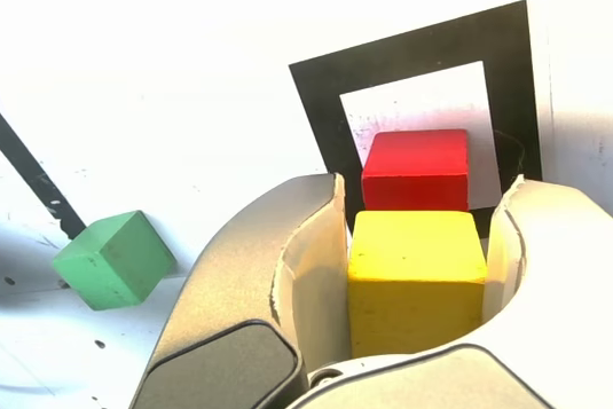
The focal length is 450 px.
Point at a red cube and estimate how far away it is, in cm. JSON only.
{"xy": [416, 168], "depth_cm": 17.4}
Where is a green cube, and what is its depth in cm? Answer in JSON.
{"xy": [114, 258], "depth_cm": 24.3}
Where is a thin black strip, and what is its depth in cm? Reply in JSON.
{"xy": [24, 159], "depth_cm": 26.1}
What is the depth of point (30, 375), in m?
0.427
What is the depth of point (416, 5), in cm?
17.1
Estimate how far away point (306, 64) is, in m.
0.193
